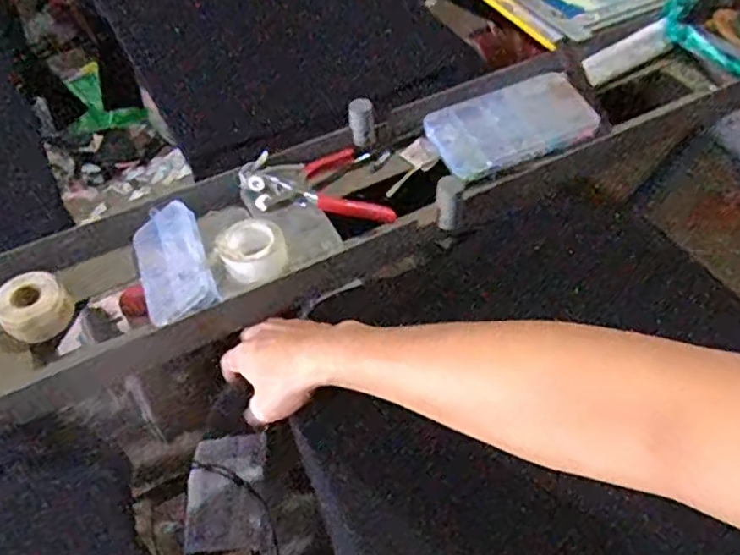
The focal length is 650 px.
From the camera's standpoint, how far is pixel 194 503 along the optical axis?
3.792 feet

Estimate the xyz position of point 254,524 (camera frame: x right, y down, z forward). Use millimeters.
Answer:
(-200, 430, 1125)

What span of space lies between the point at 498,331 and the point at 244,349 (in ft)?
0.766

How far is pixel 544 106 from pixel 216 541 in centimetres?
86.9

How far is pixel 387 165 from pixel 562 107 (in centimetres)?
20.6

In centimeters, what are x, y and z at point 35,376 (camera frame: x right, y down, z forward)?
(-32.1, 9.5, 62.2)

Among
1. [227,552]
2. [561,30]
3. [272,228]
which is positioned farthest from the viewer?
[227,552]

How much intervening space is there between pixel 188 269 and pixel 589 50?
2.045ft

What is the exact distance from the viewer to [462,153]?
0.703 meters

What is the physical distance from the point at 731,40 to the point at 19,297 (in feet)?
2.848

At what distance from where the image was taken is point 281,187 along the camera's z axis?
66.4 cm

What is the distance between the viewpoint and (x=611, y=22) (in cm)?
86.1

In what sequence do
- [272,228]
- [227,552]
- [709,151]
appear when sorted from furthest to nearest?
1. [227,552]
2. [709,151]
3. [272,228]

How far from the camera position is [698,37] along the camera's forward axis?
2.641 feet

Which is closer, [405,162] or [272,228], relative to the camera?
[272,228]

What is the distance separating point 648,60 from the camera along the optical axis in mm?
826

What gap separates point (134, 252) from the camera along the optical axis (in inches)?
25.82

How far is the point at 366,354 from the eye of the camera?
453 mm

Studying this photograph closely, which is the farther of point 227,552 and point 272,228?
point 227,552

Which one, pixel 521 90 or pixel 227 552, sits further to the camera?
pixel 227 552

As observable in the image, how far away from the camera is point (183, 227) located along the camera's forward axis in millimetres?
633

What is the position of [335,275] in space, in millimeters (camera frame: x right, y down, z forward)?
(-35, -2, 645)

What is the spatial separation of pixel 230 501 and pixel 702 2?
3.442 feet
